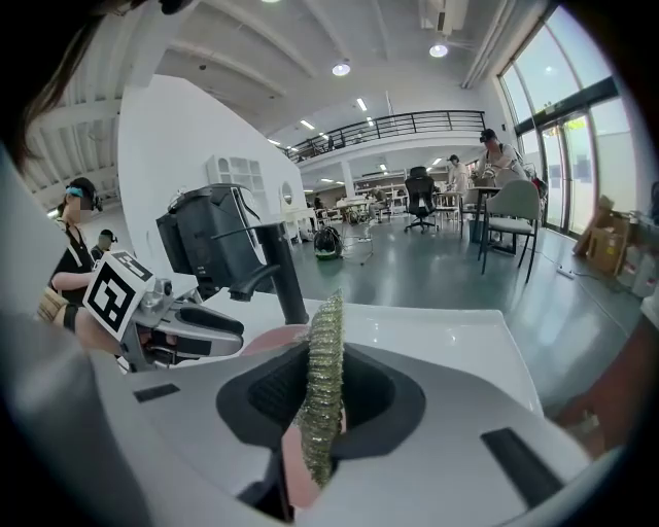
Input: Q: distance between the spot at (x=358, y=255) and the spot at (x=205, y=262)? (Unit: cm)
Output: 167.0
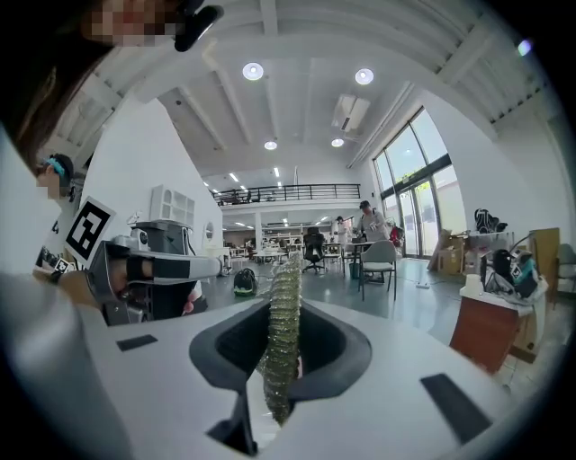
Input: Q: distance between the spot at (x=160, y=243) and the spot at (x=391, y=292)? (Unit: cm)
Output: 272.7
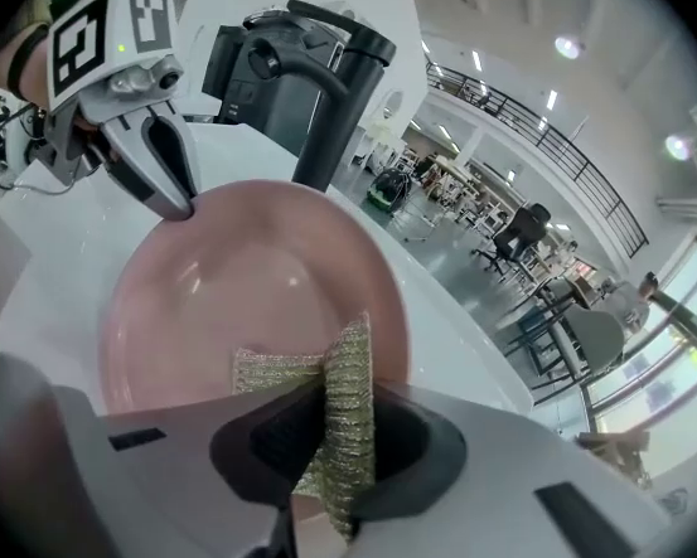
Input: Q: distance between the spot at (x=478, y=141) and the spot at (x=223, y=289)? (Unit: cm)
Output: 574.0
